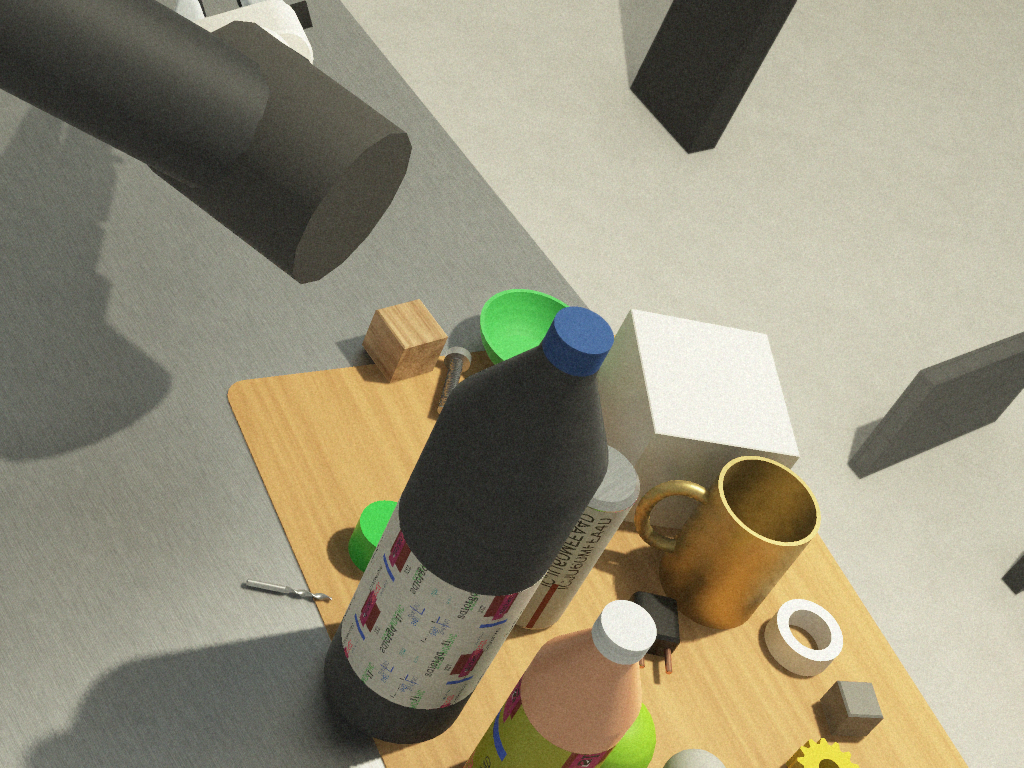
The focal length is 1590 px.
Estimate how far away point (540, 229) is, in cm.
272.2
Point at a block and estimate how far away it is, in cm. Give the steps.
Position in the image: (851, 708)
Endpoints: (842, 681), (860, 735)
Apparent size = sqrt((860 - 842)^2 + (735 - 681)^2) = 57 px
Actual size: about 3.8 cm
Distance = focal length * actual size / apparent size = 1590 * 3.8 / 57 = 106.0 cm
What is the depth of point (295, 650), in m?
0.95
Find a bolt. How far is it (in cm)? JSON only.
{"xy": [455, 367], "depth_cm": 112.8}
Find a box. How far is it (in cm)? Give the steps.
Position in the image: (690, 404)
Endpoints: (664, 315), (710, 485)
Apparent size = sqrt((710 - 664)^2 + (485 - 315)^2) = 176 px
Actual size: about 12.5 cm
Distance = focal length * actual size / apparent size = 1590 * 12.5 / 176 = 112.9 cm
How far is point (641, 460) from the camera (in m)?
1.05
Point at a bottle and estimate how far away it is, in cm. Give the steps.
Position in the image: (573, 696)
Endpoints: (526, 670), (624, 734)
Apparent size = sqrt((624 - 526)^2 + (734 - 670)^2) = 117 px
Actual size: about 6.0 cm
Distance = focal length * actual size / apparent size = 1590 * 6.0 / 117 = 81.5 cm
